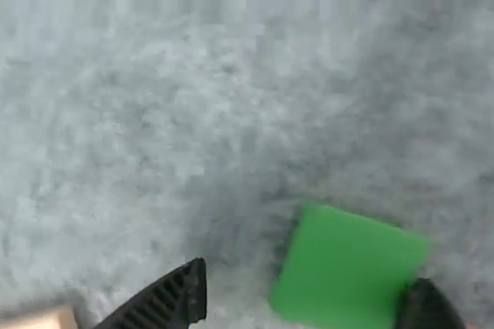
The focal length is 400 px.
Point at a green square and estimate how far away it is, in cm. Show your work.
Location: (351, 262)
Opposite edges: (287, 255), (400, 292)
Size in pixels = sqrt((400 - 287)^2 + (292 - 255)^2) = 119 px
Physical size: about 3.4 cm
Distance from the camera = focal length * physical size / size in pixels = 400 * 3.4 / 119 = 11.4 cm
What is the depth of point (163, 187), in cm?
12.2
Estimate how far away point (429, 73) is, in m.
0.113
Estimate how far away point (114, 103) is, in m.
0.119
